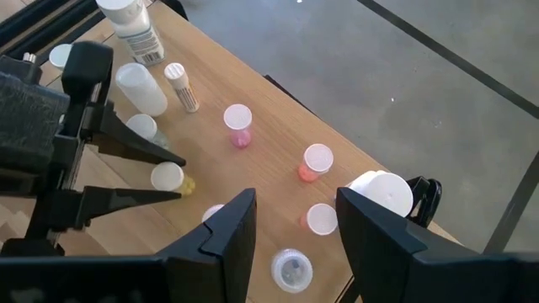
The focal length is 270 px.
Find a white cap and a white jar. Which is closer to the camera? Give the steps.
White cap: at (290, 264), depth ≈ 22.0 cm
White jar: at (122, 15), depth ≈ 26.6 cm
Compare the depths: 22.0 < 26.6
Answer: white cap
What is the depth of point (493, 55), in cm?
159.3
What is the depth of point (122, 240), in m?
0.279
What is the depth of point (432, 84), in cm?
150.1
